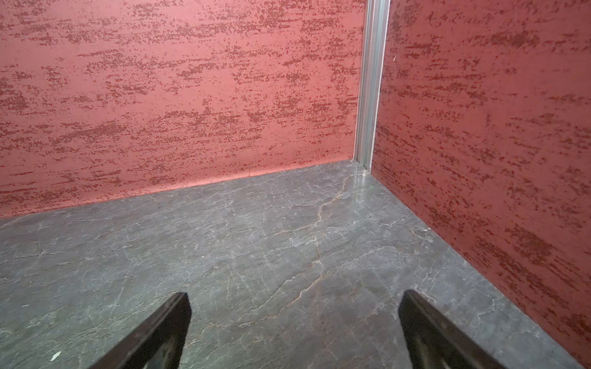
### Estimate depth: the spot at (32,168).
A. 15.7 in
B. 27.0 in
A

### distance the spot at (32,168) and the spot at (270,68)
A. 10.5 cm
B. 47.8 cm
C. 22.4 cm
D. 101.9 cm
B

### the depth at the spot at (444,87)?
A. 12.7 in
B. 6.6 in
A

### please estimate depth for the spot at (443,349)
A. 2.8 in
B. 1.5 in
A

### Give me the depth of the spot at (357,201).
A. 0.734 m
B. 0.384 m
B

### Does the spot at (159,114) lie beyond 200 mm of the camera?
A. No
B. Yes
B

